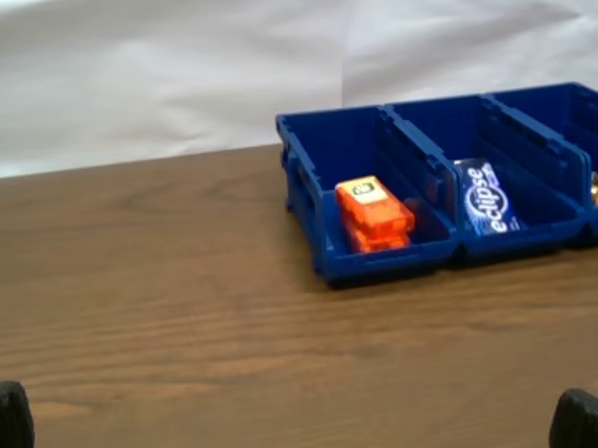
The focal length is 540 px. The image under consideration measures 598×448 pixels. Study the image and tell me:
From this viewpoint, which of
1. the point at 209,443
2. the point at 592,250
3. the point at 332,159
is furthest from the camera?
the point at 332,159

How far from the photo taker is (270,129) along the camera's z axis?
0.62 metres

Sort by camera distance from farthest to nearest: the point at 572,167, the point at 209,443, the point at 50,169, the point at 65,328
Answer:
1. the point at 50,169
2. the point at 572,167
3. the point at 65,328
4. the point at 209,443

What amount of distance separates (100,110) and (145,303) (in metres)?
0.27

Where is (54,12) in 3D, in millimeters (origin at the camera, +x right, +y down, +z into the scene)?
(-237, -204, 510)

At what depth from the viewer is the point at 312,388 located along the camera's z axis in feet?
1.05

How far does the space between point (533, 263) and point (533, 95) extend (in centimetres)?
19.2

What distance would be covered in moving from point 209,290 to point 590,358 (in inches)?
10.08

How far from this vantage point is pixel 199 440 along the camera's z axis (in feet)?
0.95

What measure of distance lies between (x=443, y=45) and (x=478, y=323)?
0.37 metres

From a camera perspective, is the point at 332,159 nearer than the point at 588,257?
No

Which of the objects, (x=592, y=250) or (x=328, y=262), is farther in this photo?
(x=592, y=250)

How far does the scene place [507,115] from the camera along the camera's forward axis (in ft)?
1.53

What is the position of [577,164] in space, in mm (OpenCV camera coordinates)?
(201, -43, 396)

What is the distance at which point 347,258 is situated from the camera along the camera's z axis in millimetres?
375

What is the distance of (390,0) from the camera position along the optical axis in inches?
22.58

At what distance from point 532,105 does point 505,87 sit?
0.15m

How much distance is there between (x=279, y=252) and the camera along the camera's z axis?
0.44 meters

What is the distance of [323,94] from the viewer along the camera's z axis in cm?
61.3

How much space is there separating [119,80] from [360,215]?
1.029 ft

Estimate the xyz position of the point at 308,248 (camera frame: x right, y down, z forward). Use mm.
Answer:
(8, 21, 445)

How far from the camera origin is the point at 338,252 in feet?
1.24

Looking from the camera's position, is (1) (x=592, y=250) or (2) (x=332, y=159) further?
(2) (x=332, y=159)
